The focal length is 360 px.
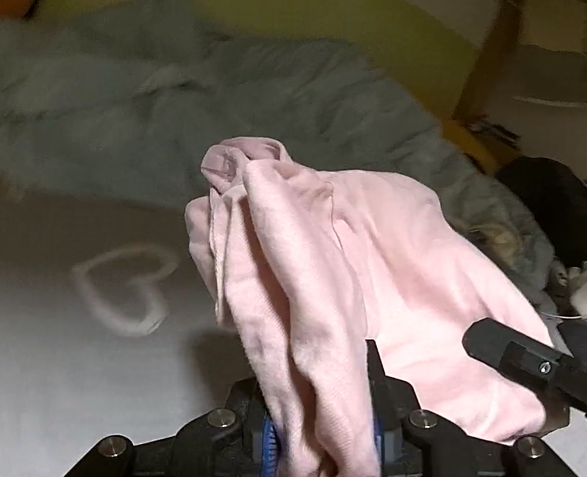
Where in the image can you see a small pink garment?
(320,264)

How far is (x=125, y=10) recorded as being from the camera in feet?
2.110

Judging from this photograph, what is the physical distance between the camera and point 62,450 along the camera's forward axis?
0.170m

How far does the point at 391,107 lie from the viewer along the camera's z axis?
2.562 ft

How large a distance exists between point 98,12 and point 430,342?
92.5 cm

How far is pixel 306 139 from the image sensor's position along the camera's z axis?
25.96 inches

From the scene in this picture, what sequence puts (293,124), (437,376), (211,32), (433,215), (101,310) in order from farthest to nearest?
(211,32) → (293,124) → (101,310) → (433,215) → (437,376)

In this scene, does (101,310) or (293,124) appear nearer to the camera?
(101,310)

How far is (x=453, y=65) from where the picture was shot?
1.147 meters

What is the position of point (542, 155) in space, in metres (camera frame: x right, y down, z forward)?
(0.826, -0.293, 0.978)

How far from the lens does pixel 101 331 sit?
0.274m

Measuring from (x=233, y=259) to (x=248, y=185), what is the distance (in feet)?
0.069

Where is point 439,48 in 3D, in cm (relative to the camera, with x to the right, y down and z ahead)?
(50.9, -69.2, 109.2)

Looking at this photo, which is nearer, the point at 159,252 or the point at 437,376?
the point at 437,376

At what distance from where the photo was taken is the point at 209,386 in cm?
26.6

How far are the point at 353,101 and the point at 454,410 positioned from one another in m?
0.746

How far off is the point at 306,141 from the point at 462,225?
336 millimetres

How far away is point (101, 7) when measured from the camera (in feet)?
2.226

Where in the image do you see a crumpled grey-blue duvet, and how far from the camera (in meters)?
(114, 100), 0.483 meters
